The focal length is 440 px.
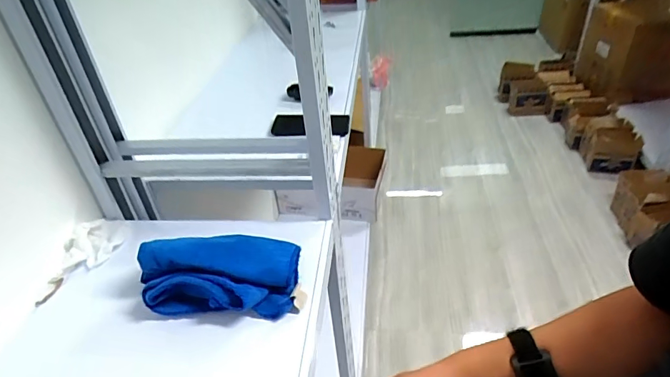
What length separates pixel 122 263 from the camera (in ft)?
2.195

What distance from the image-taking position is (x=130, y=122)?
1243 millimetres

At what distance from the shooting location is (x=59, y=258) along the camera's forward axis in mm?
675

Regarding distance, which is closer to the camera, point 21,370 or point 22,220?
point 21,370

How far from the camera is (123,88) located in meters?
1.135

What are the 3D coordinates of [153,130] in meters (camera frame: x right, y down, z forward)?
(-0.519, -0.166, 1.269)

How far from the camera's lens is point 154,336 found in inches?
22.50

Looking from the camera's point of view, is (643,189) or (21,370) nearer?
(21,370)

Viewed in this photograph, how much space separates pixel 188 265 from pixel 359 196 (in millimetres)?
1255

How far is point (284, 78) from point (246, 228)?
1.481ft

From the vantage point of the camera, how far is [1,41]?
0.587 m

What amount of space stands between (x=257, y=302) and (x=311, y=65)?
0.318 meters

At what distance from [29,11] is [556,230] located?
2018mm

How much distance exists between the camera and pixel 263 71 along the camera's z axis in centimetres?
103.0

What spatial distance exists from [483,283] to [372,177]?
660 mm

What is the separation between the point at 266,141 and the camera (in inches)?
28.44

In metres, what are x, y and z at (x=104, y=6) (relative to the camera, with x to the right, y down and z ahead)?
(-0.454, -0.359, 0.875)

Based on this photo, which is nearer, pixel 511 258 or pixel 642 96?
pixel 511 258

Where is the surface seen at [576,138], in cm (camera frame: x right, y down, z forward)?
(123.5, -25.4, 226.8)

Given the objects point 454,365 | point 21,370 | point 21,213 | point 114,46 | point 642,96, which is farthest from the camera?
point 642,96

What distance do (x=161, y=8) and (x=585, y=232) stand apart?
1882 mm

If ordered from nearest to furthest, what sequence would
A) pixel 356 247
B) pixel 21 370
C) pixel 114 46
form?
pixel 21 370, pixel 114 46, pixel 356 247

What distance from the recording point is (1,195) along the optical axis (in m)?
0.651
